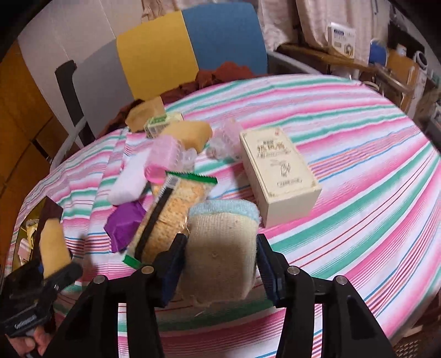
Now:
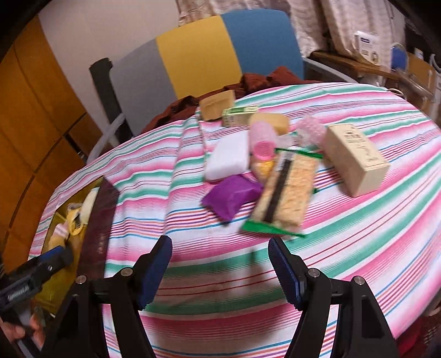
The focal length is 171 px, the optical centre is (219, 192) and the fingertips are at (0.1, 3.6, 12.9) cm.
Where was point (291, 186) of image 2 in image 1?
[163, 222]
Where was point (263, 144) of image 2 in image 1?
[150, 169]
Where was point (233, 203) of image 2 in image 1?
[118, 236]
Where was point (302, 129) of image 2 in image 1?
[219, 137]
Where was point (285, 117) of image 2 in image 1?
[207, 124]
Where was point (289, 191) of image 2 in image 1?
[160, 228]
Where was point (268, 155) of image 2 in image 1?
[158, 179]
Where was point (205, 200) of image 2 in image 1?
[106, 227]
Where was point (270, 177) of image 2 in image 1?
[150, 209]
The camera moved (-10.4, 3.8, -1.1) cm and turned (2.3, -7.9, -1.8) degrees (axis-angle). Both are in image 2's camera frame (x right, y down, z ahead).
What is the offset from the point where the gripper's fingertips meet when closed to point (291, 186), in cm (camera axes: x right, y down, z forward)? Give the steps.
Same point in image 1: (163, 222)
Lens distortion: too large to triangulate
Depth ≈ 16.2 cm
Right of the camera ≈ 7.3 cm
Down from the camera ≈ -0.6 cm
Offset = (right, down, depth) - fingertips = (7.3, -0.6, 16.2) - (0.1, 3.6, 12.9) = (7.2, -4.2, 3.3) cm
Between the fingers? no
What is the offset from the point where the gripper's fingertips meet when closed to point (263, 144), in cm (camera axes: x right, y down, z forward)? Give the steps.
Same point in image 1: (150, 169)
Lens distortion: too large to triangulate
Depth ≈ 20.2 cm
Right of the camera ≈ 5.5 cm
Down from the camera ≈ -6.0 cm
Offset = (right, down, depth) - fingertips = (5.5, -6.0, 20.2) - (0.1, 3.6, 12.9) = (5.4, -9.6, 7.3) cm
Between the fingers? no
